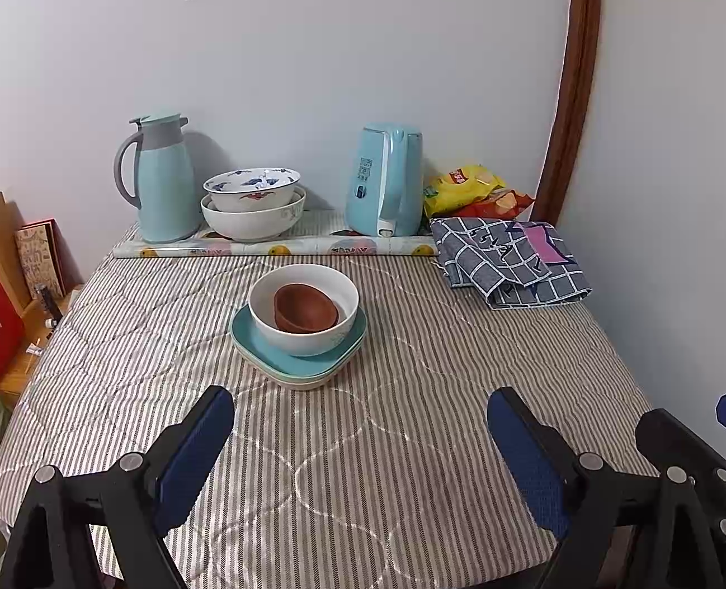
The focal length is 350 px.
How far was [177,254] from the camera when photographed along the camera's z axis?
21.30 inches

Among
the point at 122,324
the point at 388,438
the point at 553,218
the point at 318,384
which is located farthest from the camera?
the point at 553,218

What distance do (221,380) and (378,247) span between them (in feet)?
1.114

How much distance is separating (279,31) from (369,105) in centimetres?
24.3

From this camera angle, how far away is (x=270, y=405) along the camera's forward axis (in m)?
0.345

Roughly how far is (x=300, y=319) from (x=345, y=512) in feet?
0.699

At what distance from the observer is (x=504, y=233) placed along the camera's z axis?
57.2 cm

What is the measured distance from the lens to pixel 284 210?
542mm

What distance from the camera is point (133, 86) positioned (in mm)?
495

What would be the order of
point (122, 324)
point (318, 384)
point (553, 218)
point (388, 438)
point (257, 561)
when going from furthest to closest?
point (553, 218)
point (122, 324)
point (318, 384)
point (388, 438)
point (257, 561)

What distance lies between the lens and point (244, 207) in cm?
52.8

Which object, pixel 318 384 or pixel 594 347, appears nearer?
pixel 318 384

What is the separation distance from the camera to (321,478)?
0.288 metres

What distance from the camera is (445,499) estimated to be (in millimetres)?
276

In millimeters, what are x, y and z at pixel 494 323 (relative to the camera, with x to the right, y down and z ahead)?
(195, 42, 481)

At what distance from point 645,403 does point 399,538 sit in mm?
411

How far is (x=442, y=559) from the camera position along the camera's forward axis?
22.8 centimetres

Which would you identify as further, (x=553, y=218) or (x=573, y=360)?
(x=553, y=218)

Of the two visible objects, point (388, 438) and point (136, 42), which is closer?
point (388, 438)

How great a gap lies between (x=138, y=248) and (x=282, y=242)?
0.913ft

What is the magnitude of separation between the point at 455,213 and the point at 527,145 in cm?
28.4

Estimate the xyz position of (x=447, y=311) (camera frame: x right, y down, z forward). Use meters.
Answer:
(0.123, 0.025, 0.493)

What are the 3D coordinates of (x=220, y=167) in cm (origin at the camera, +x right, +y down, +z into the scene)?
(-30.0, -26.7, 64.4)
